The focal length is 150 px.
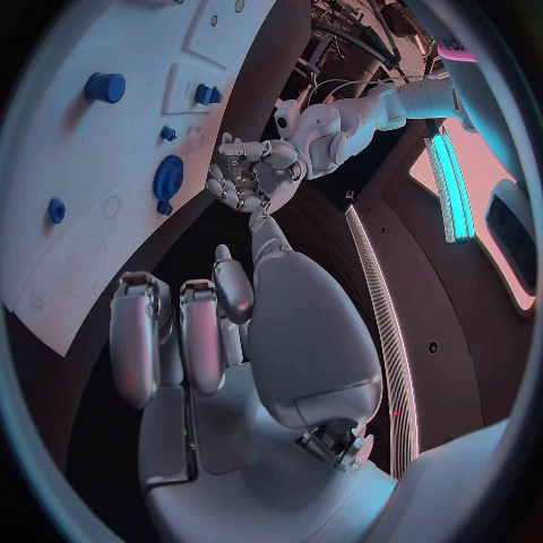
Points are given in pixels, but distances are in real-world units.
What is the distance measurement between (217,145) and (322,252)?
1.273 m

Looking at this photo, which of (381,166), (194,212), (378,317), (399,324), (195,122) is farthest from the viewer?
(381,166)

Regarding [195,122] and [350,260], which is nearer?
[195,122]

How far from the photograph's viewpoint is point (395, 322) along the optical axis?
1121 mm

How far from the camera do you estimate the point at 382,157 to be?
7.108ft

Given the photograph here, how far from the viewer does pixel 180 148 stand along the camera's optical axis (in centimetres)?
18.6

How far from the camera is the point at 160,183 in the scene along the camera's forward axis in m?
0.170

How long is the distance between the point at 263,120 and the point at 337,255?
1.382m

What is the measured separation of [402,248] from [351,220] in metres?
1.356

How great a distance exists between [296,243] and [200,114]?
1.088m

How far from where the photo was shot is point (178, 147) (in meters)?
0.180

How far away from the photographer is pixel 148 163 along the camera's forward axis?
14.1 cm

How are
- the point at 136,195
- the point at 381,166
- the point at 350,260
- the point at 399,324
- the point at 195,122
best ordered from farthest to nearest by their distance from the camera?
the point at 381,166
the point at 350,260
the point at 399,324
the point at 195,122
the point at 136,195

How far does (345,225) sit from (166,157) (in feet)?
9.194

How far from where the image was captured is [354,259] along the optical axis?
1.858m

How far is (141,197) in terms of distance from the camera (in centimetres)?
15.8

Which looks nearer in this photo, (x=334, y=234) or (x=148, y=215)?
(x=148, y=215)

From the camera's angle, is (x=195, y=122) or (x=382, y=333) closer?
(x=195, y=122)

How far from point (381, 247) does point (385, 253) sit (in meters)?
0.121

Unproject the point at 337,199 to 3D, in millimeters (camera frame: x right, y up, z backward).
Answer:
(1391, 1139, -2699)

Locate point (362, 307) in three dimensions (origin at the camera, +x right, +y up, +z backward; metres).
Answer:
(0.966, -0.292, -1.350)

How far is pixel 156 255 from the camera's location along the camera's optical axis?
27.6 cm

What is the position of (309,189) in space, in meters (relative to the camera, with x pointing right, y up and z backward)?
(0.688, 1.079, -2.305)
